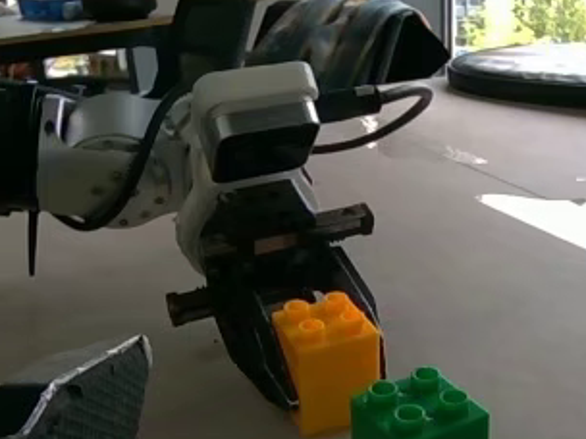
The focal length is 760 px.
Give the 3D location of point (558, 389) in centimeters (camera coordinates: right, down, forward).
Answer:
(10.3, 6.7, 28.7)

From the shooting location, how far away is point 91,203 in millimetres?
384

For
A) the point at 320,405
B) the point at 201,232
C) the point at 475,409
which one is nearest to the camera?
the point at 475,409

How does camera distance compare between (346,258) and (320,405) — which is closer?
(320,405)

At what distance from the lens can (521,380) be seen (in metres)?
0.296

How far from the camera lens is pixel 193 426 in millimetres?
290

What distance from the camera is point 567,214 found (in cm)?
46.0

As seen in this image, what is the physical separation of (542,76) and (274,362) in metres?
0.581

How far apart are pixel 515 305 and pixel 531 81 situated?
1.582ft

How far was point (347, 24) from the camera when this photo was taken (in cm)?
101.4

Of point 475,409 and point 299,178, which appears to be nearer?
point 475,409

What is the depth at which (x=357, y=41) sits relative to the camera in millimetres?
1009

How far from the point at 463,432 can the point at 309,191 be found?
15.1cm

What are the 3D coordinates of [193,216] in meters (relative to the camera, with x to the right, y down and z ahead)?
(-0.042, -0.001, 0.332)

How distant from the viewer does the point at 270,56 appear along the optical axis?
1100 millimetres

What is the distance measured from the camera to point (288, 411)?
0.290 meters

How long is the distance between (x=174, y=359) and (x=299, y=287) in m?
0.065

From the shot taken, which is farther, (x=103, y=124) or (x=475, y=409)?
(x=103, y=124)

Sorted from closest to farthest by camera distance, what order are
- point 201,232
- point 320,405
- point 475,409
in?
1. point 475,409
2. point 320,405
3. point 201,232

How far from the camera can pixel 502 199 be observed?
1.632 ft

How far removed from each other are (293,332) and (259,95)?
91 mm

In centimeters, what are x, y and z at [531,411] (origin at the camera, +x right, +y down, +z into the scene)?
(8.9, 7.2, 27.6)

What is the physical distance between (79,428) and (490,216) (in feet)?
1.360
